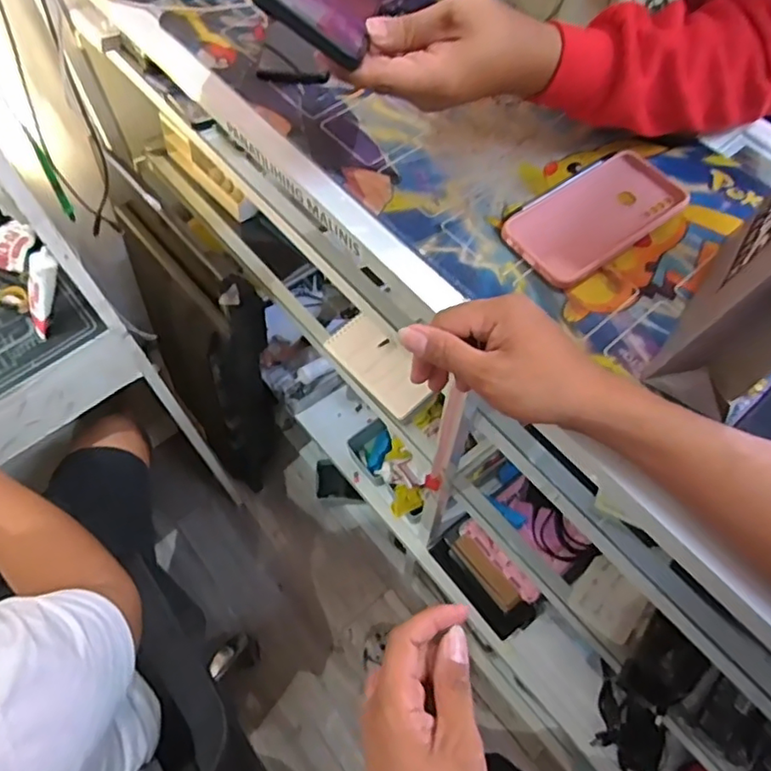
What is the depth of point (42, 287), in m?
0.740
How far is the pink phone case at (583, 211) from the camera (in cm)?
52.0
